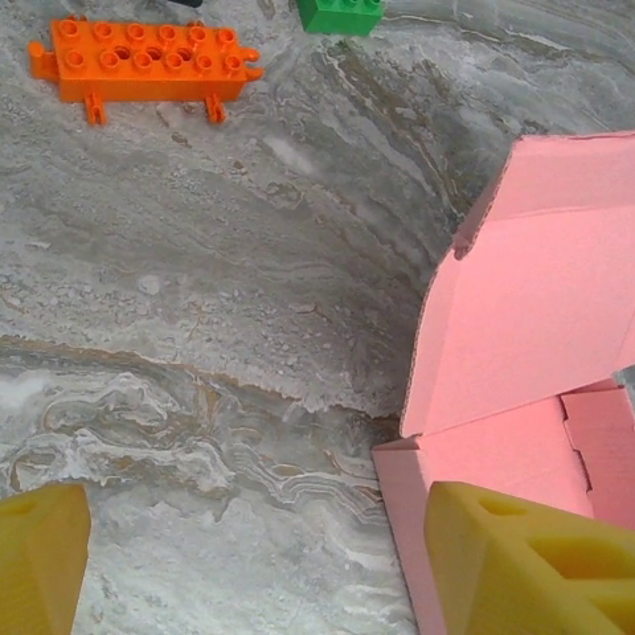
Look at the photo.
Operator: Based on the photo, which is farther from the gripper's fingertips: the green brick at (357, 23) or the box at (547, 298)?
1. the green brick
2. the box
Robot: 1.
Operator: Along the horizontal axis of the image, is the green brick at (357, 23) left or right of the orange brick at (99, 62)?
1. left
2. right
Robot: 2.
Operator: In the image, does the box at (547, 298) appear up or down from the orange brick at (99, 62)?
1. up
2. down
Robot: 2.
